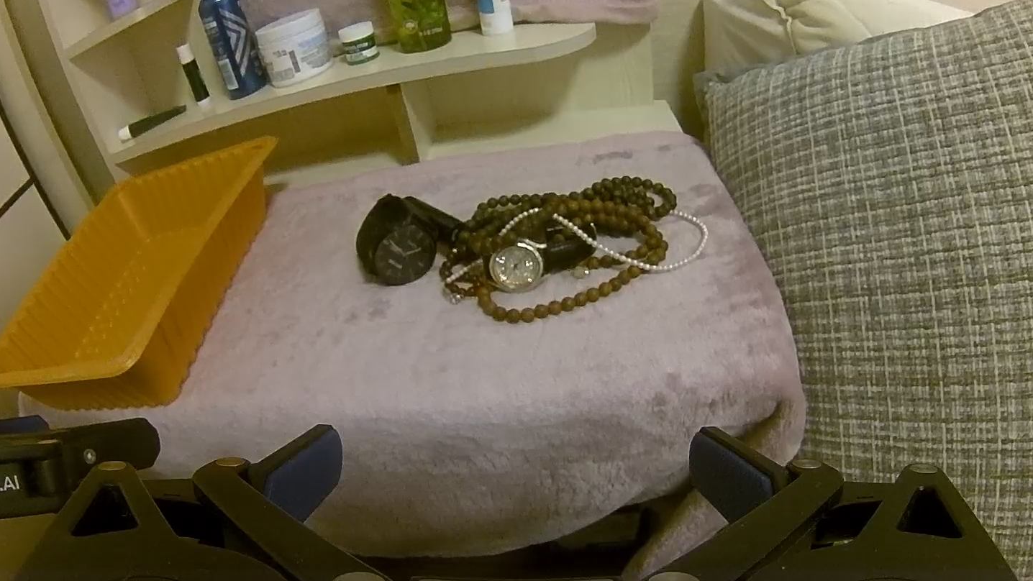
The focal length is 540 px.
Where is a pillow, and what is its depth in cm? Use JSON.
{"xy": [949, 236], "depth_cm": 20.6}
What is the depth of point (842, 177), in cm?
26.7
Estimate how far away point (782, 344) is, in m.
0.261
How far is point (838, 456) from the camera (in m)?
0.255
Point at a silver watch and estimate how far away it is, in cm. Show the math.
Location: (517, 265)
Opposite edges: (492, 279), (541, 258)
Size in the image = √((541 - 492)² + (279 - 258)²) = 53 px
Actual size ≈ 3.2 cm
Depth = focal length × actual size / size in the image = 540 × 3.2 / 53 = 32.6 cm
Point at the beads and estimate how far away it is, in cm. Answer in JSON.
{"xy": [575, 229], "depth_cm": 31.5}
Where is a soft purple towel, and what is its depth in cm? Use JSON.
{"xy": [445, 380], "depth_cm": 28.0}
